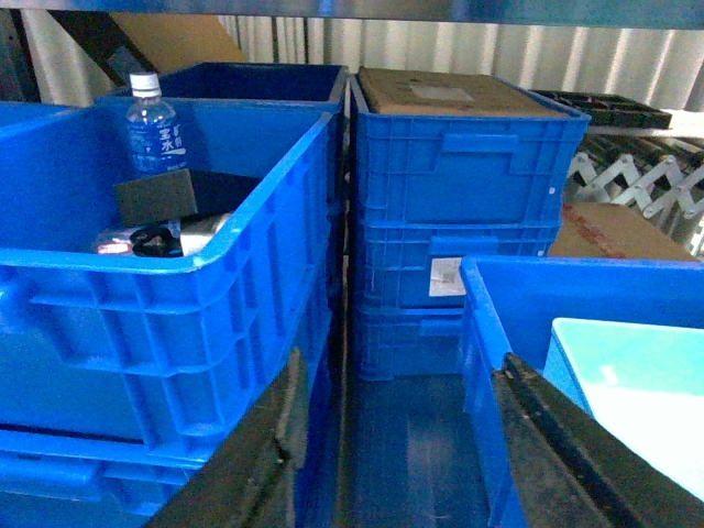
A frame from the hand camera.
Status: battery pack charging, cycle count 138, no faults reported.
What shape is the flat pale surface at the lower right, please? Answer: Roughly rectangular, with rounded corners.
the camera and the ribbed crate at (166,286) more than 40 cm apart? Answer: No.
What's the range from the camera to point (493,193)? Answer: 64.5 cm.
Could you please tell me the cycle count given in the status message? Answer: The cycle count is 138.
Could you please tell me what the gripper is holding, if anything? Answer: Nothing; it's empty.
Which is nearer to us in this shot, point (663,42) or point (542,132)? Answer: Point (542,132).
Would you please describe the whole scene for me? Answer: Several blue plastic crates stand close together, some of them stacked, in front of a pale corrugated wall. The large open crate on the left holds a clear bottle with a white cap and some dark and light items, while a pale flat surface sits at the lower right. Two dark, blurry gripper fingers reach in from the bottom of the view.
